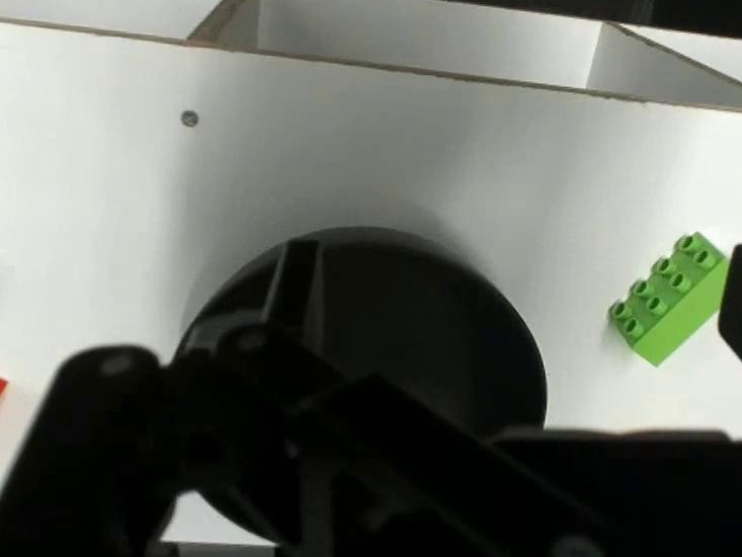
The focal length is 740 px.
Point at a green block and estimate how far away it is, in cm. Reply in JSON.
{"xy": [669, 296], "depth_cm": 42.0}
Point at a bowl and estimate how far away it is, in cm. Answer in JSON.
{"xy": [441, 316], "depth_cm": 35.1}
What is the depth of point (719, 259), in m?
0.410
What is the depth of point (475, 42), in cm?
66.9
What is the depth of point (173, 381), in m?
0.111
